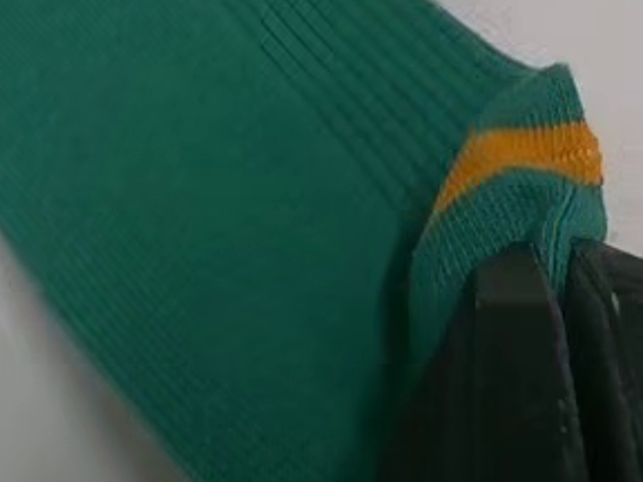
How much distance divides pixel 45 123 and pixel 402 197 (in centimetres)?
5.2

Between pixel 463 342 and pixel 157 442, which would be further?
pixel 157 442

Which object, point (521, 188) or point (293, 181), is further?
point (293, 181)

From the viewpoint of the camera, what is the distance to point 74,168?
127mm

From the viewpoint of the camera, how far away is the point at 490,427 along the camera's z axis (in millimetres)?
63

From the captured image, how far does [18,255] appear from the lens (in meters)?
0.129

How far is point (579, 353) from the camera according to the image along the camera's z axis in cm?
7.3

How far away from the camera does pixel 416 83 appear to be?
12.3 centimetres

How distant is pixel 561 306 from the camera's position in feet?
0.266

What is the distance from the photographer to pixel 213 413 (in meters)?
0.106

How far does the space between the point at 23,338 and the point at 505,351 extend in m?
0.079

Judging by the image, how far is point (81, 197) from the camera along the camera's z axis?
0.410 feet

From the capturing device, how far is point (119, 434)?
0.118 metres

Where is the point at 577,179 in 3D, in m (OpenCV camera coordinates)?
(0.028, -0.007, 0.094)

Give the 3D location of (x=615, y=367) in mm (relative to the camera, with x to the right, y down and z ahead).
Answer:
(23, 10, 67)

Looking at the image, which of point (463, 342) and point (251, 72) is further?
point (251, 72)

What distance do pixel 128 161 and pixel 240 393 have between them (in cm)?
3.8

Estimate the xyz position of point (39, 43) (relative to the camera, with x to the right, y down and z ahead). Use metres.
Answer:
(-0.040, -0.029, 0.135)

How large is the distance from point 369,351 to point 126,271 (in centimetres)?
3.3

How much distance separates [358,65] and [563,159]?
0.131 ft

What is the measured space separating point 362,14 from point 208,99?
0.085 ft
